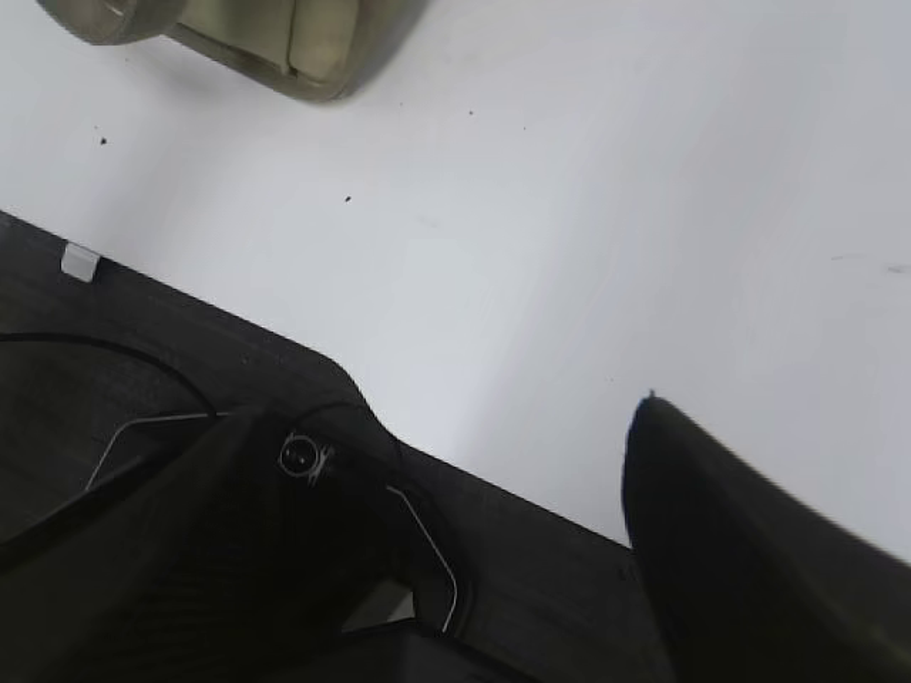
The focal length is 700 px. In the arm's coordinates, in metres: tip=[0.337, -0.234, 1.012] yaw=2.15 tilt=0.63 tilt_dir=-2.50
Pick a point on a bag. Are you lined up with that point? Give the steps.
Bag: at (285, 41)
Where the gripper would land if lowered vertically: (464, 461)
Offset right in the image: about -0.096 m
Offset up in the image: about 0.226 m
Image right, in the arm's axes = (cos(yaw), sin(yaw)) = (cos(2.15), sin(2.15)) = (-0.547, 0.837)
Image up, in the arm's axes = (-sin(yaw), cos(yaw)) = (-0.837, -0.547)
Move = offset right * image right + offset up * image up = -0.096 * (-0.547, 0.837) + 0.226 * (-0.837, -0.547) = (-0.137, -0.204) m
Goal = tip + move = (0.337, -0.234) + (-0.137, -0.204) = (0.200, -0.438) m
Distance to move = sqrt((-0.137)^2 + (-0.204)^2) = 0.246 m
Lined up (within 0.02 m)? 0.246 >= 0.02, so no
